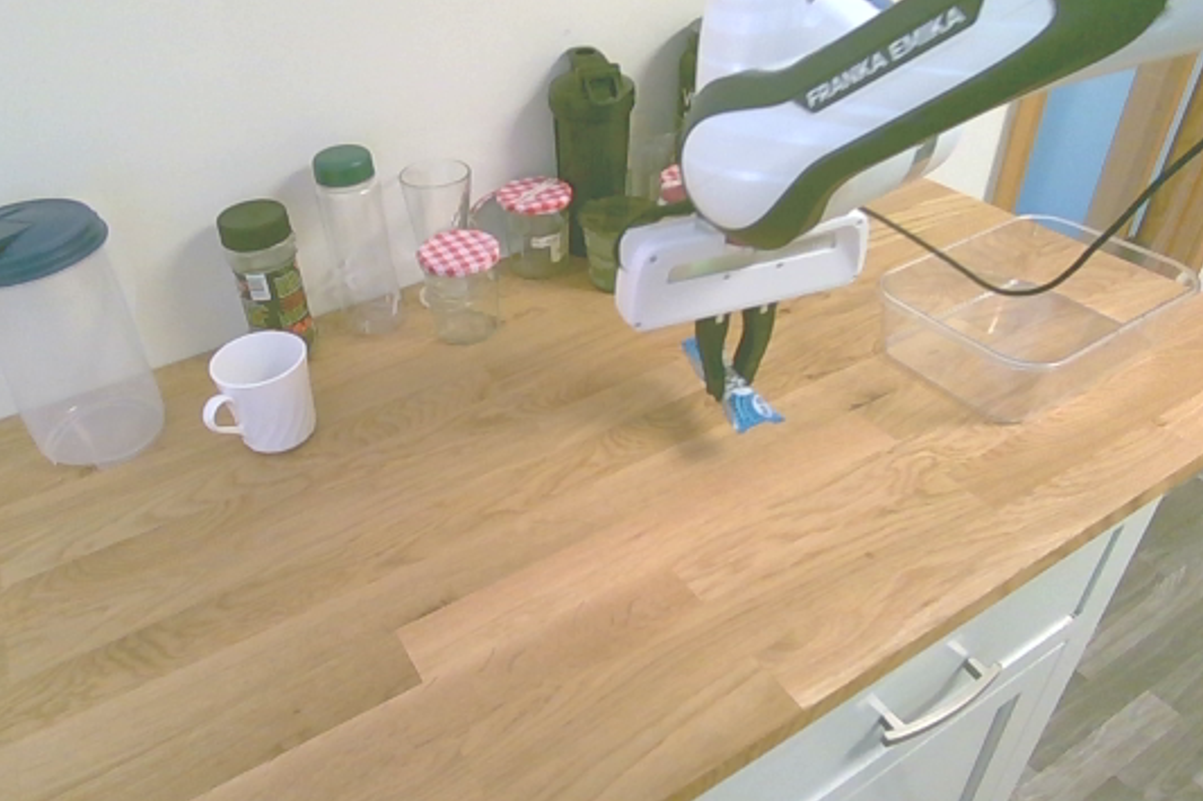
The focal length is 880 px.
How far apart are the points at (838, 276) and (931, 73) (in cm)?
32.4
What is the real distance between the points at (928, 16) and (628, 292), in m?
0.308
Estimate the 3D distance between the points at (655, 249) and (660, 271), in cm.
2.0
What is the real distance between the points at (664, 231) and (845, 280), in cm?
16.6
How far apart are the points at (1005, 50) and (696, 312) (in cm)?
33.5
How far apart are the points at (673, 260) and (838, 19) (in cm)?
19.2
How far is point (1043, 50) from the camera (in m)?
0.352
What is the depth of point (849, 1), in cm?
52.5
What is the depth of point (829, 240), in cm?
67.8
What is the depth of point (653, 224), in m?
0.637
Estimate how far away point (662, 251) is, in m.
0.638
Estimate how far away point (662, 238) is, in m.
0.641
